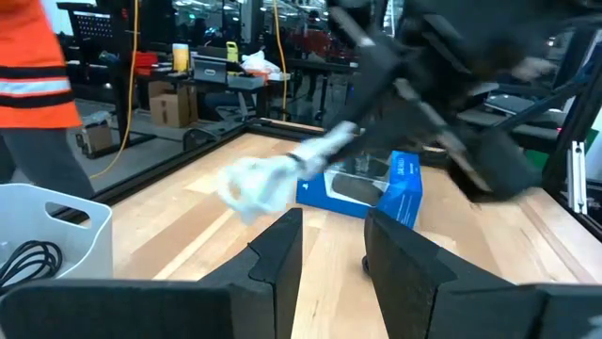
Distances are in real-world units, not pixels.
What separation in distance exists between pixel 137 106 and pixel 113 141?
81.7 cm

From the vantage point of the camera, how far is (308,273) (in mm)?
342

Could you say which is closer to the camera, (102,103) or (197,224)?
(197,224)

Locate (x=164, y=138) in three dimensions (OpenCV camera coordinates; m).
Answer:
(-1.450, -0.348, 3.148)

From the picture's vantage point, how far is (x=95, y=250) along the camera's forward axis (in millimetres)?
255

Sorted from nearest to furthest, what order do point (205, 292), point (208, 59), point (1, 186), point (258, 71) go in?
point (205, 292) < point (1, 186) < point (208, 59) < point (258, 71)

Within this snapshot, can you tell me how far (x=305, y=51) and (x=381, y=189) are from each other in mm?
3101

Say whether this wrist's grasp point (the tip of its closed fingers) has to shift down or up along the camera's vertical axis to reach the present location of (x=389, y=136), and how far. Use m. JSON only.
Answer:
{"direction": "up", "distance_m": 0.043}

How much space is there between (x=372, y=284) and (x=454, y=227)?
8.11 inches

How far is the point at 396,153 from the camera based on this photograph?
0.556 metres

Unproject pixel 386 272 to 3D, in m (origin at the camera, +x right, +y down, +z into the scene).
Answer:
(0.023, 0.028, 0.084)

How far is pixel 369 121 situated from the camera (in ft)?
0.670

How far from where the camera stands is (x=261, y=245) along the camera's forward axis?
0.076 m

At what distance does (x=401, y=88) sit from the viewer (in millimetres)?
196

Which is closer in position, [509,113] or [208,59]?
[509,113]

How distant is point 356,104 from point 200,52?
2.347m

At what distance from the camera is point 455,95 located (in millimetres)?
186

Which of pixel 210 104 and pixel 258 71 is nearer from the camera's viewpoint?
pixel 258 71

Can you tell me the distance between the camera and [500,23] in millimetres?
140

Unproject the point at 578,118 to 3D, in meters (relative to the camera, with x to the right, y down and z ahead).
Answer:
(0.528, -0.104, 0.577)

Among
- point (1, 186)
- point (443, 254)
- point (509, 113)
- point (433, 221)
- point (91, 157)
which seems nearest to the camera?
point (443, 254)

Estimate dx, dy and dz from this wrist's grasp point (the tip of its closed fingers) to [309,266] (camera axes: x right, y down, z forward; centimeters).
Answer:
(-0.3, 9.0, 24.5)

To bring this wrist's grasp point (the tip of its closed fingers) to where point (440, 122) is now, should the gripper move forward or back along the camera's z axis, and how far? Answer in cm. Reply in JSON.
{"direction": "forward", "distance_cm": 7.6}

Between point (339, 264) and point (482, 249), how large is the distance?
8.27 inches

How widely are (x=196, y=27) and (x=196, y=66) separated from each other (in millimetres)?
1438

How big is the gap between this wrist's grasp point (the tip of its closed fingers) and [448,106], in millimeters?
128

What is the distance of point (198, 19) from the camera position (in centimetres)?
326.0
